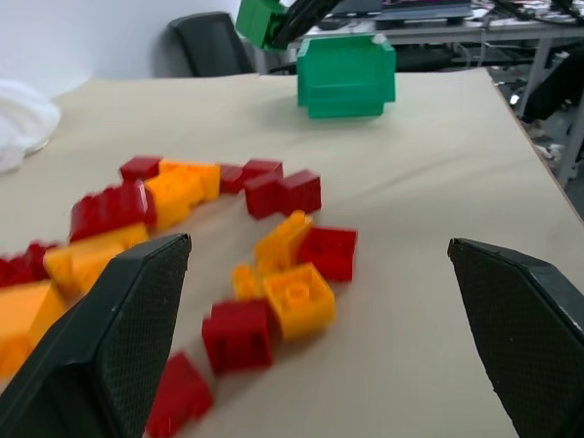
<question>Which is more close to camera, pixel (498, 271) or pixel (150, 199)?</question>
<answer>Pixel (498, 271)</answer>
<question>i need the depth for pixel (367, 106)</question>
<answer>About 48.6 cm</answer>
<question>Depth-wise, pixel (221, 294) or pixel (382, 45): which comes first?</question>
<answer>Pixel (221, 294)</answer>
